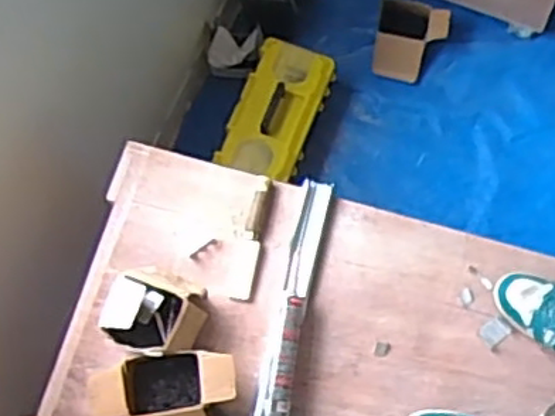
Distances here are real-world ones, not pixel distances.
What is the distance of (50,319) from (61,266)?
15.6cm

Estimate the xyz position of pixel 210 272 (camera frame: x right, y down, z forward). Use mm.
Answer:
(-119, 117, 1486)

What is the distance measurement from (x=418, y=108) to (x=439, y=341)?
3.585ft

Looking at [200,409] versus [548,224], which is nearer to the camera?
[200,409]

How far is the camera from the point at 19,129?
7.553 feet

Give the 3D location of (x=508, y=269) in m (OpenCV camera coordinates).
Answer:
(0.417, 0.111, 1.426)

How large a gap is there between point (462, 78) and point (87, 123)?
3.590 feet

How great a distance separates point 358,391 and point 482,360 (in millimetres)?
224

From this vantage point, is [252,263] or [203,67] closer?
[252,263]

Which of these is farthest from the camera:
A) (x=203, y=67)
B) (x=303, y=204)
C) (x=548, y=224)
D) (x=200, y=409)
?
(x=203, y=67)

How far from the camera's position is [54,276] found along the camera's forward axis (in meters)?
2.475

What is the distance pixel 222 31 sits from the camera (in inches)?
94.47

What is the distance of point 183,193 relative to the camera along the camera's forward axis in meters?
1.555

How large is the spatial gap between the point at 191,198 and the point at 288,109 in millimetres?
728

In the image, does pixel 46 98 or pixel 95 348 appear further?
pixel 46 98

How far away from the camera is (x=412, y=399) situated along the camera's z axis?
1.389 m

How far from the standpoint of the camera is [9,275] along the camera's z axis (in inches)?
94.45

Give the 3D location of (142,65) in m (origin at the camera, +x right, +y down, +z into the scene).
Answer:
(-0.379, -0.403, 2.391)

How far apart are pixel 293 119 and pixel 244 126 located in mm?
149

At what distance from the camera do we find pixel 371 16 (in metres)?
2.499

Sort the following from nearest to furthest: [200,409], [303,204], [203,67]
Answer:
[200,409], [303,204], [203,67]

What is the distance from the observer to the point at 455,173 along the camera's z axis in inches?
90.82

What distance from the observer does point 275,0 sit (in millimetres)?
2411
